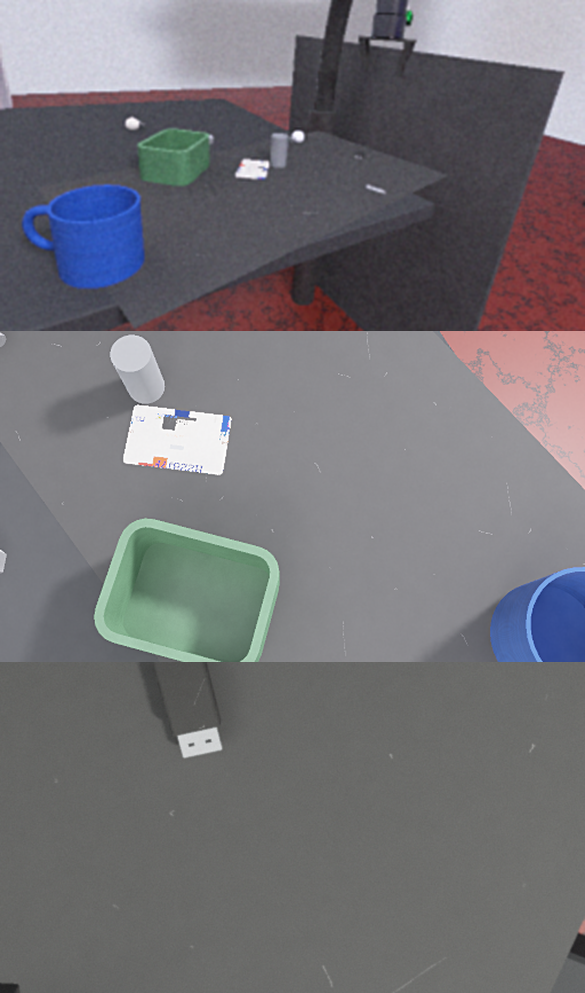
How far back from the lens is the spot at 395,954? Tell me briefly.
Looks like 335 mm.
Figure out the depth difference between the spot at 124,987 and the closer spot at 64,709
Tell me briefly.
It's 49 mm farther away.
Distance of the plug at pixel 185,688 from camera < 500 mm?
yes
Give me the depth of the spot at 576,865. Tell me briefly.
Roughly 323 mm from the viewpoint.
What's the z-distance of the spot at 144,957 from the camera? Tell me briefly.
330 mm, roughly.
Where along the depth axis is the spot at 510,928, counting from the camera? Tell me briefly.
It's roughly 333 mm from the lens.
